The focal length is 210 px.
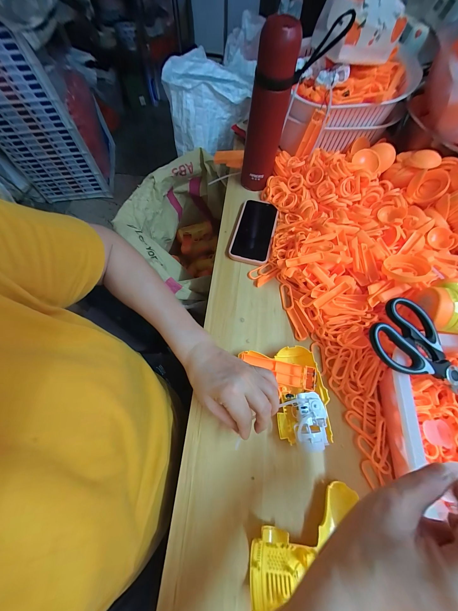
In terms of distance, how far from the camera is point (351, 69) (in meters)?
0.447

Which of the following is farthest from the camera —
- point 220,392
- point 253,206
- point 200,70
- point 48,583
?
point 200,70

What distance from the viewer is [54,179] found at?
1360 millimetres

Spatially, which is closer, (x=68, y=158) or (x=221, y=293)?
(x=221, y=293)

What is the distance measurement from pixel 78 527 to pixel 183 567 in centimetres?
18.4

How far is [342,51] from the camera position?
0.401m

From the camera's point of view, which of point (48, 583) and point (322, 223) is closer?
point (48, 583)

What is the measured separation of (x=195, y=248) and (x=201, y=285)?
0.391 m

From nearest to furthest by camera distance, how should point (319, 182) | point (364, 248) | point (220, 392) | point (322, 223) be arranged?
point (220, 392) → point (364, 248) → point (322, 223) → point (319, 182)

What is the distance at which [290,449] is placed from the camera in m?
0.308

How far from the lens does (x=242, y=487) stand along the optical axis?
28.7 centimetres

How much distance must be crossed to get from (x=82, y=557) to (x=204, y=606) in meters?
0.185

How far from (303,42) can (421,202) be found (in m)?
0.426

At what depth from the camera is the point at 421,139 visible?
46.4cm

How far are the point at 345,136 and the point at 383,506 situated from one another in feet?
2.115

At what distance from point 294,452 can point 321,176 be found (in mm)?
509

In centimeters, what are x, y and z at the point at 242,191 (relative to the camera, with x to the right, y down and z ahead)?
(3.3, -27.4, 51.5)

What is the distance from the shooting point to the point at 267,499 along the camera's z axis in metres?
0.281

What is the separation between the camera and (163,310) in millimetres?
299

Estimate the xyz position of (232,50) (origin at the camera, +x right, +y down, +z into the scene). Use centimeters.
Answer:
(1.4, -108.8, 91.2)

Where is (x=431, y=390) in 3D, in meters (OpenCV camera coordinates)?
(0.267, 0.112, 0.282)

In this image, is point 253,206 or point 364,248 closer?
point 364,248

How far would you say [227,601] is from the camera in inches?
9.47
